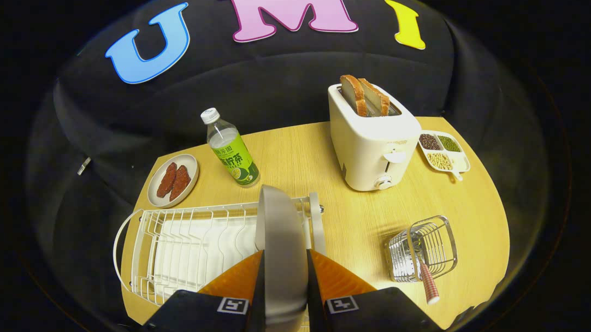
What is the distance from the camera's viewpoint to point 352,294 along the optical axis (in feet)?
0.219

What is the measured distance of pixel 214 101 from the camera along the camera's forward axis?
47.4 cm

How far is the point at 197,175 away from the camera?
41.8 cm

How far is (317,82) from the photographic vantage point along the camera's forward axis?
1.592 feet

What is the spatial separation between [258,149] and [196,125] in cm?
26.5

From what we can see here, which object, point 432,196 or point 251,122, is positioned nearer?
point 432,196

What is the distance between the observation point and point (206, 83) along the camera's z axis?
0.420 m

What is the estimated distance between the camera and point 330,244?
273 mm

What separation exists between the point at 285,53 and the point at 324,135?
0.954ft

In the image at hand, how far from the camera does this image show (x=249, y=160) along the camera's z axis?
34.1 cm

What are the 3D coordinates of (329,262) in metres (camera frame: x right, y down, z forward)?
(0.025, 0.078, 0.108)

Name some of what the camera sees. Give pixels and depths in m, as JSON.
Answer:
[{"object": "basket", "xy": [422, 249], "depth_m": 0.209}, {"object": "rack", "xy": [180, 247], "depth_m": 0.284}, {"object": "saucer", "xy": [188, 162], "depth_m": 0.461}, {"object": "toaster", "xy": [374, 143], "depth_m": 0.229}, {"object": "table", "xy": [359, 220], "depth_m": 0.296}, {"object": "bottle", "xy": [232, 149], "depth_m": 0.295}]

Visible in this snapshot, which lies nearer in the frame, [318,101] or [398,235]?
[398,235]

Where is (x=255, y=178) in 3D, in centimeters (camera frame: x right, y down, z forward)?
(-8.6, 2.9, 37.5)

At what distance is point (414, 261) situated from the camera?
145 mm

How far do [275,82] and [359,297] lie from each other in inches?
21.40

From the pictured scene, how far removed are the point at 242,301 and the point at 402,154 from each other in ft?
0.876
